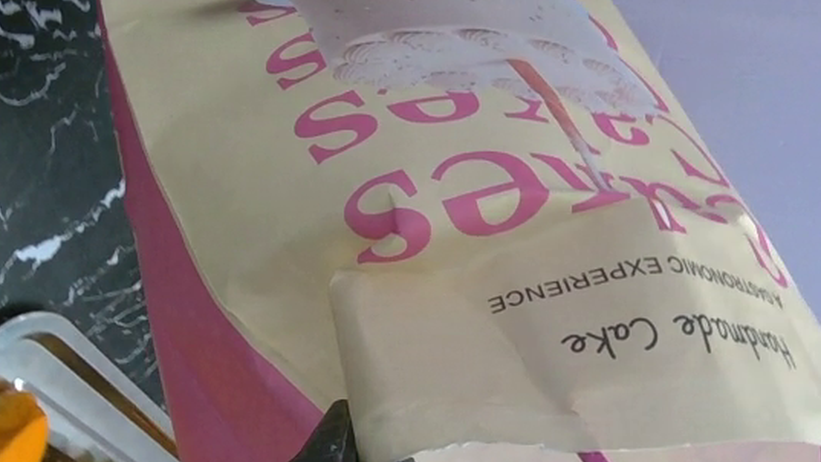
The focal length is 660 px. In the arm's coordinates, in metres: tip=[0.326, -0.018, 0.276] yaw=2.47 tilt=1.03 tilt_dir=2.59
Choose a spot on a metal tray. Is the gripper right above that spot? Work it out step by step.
Metal tray: at (35, 357)
Where the gripper would land: (267, 367)
Error right in the image ≈ 0.044 m, ignoring height (the point only appears left of the landing spot because of the viewpoint)
Error up in the image ≈ -0.164 m
Image right, in the arm's axes = (cos(yaw), sin(yaw)) = (cos(2.47), sin(2.47)) = (-0.783, 0.622)
Image up, in the arm's axes = (-sin(yaw), cos(yaw)) = (-0.622, -0.783)
Move = error right · image right + error up · image up = 0.044 · (-0.783, 0.622) + (-0.164) · (-0.622, -0.783) = (0.068, 0.156) m
Goal = tip + move = (0.326, -0.018) + (0.068, 0.156) = (0.394, 0.138) m
Distance to move = √(0.068² + 0.156²) = 0.170 m
Lined up (within 0.02 m)? 0.170 ≥ 0.02, so no
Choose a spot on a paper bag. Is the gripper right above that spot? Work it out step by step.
Paper bag: at (482, 260)
Where the gripper would land: (267, 367)
Error right in the image ≈ 0.035 m
Error up in the image ≈ 0.024 m
Image right, in the arm's axes = (cos(yaw), sin(yaw)) = (cos(2.47), sin(2.47)) = (-0.783, 0.622)
Image up, in the arm's axes = (-sin(yaw), cos(yaw)) = (-0.622, -0.783)
Move = error right · image right + error up · image up = 0.035 · (-0.783, 0.622) + 0.024 · (-0.622, -0.783) = (-0.042, 0.003) m
Goal = tip + move = (0.326, -0.018) + (-0.042, 0.003) = (0.284, -0.015) m
Distance to move = √((-0.042)² + 0.003²) = 0.042 m
Lined up (within 0.02 m)? 0.042 ≥ 0.02, so no
